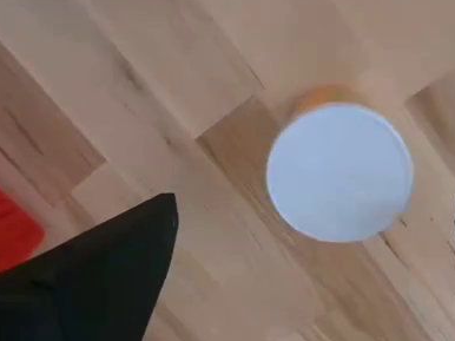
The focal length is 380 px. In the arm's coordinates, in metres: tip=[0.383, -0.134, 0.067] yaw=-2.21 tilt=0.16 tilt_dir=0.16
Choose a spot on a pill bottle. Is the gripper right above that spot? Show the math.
Pill bottle: pixel (338, 170)
Where the gripper would land: (322, 195)
Offset right in the image ≈ 0.005 m
Offset up in the image ≈ 0.009 m
Image right, in the arm's axes = (cos(yaw), sin(yaw)) = (cos(-2.21), sin(-2.21)) = (-0.597, -0.803)
Image up, in the arm's axes = (-sin(yaw), cos(yaw)) = (0.803, -0.597)
Move = offset right × image right + offset up × image up = 0.005 × (-0.597, -0.803) + 0.009 × (0.803, -0.597) = (0.004, -0.009) m
Goal = tip + move = (0.383, -0.134) + (0.004, -0.009) = (0.387, -0.143) m
Distance to move = √(0.004² + (-0.009)²) = 0.010 m
Lined up (within 0.02 m)? 0.010 < 0.02, so yes
